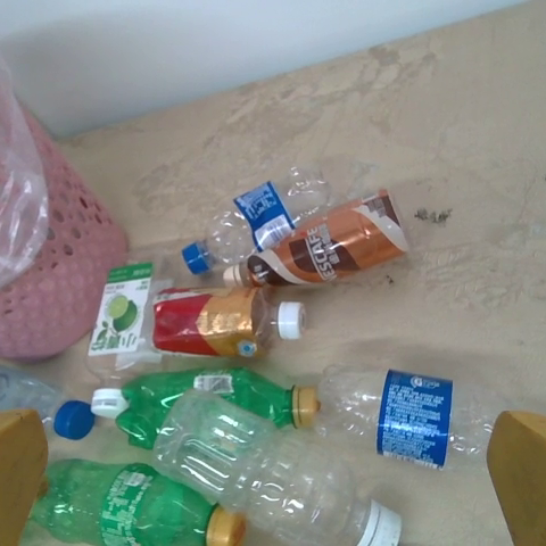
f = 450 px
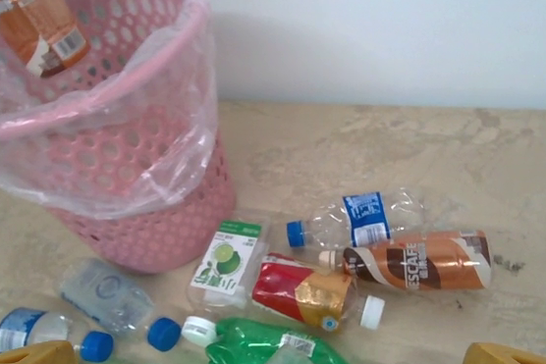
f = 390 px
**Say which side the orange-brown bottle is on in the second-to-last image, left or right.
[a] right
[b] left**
[a]

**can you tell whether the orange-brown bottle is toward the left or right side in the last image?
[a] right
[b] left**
[a]

